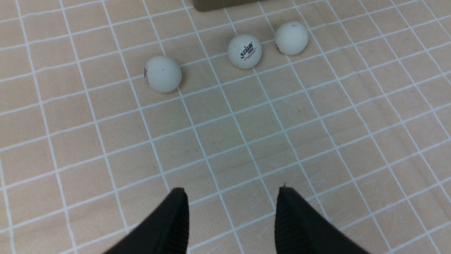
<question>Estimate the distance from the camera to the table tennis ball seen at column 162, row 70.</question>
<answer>332 mm</answer>
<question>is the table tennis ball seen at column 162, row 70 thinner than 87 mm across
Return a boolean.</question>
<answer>true</answer>
